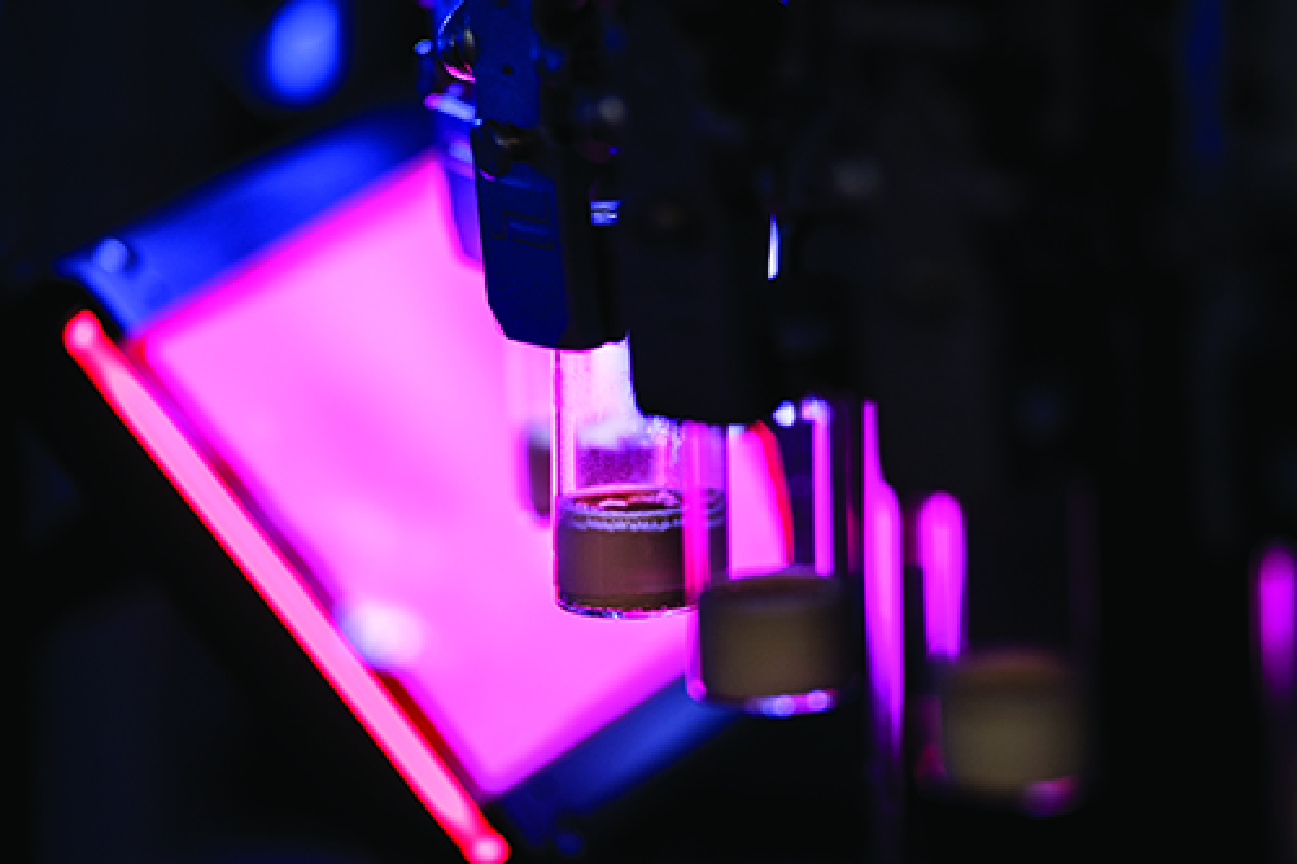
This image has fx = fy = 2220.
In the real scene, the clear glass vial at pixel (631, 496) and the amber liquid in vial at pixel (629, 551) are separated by 16 mm, point to point.
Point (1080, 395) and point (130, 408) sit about 211 mm from each other.
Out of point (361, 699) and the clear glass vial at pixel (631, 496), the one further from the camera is point (361, 699).
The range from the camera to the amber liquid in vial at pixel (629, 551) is 286 mm.
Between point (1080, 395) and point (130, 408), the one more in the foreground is point (1080, 395).
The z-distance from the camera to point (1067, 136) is 219 mm.
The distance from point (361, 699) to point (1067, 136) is 218 mm.
